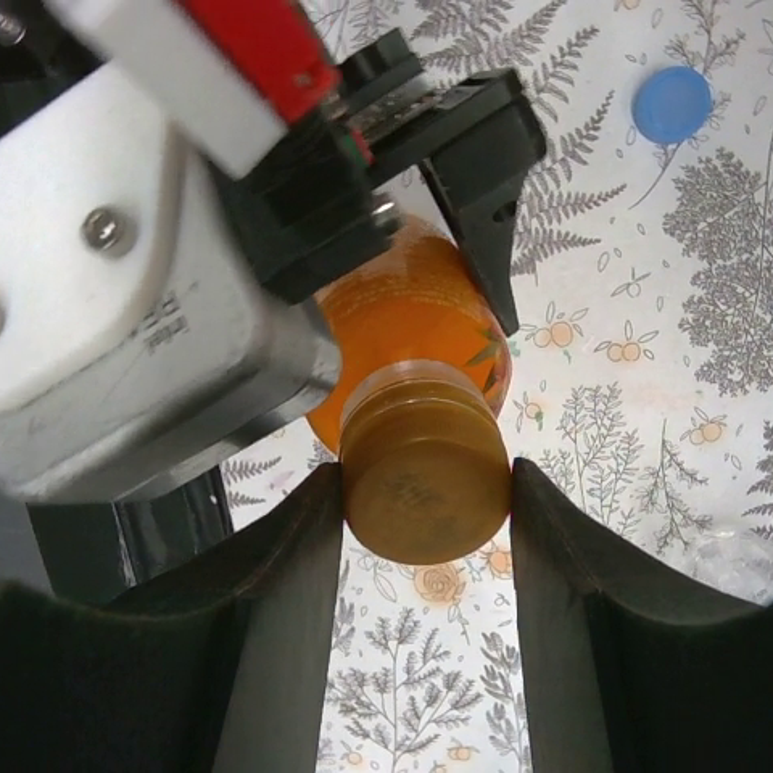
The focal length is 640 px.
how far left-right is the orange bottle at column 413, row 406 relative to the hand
0.3 centimetres left.
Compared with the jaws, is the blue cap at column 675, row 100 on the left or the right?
Right.
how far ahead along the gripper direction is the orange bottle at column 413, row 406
About 0.8 centimetres, forward only.
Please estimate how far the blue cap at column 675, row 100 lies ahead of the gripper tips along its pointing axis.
About 21.1 centimetres, forward only.
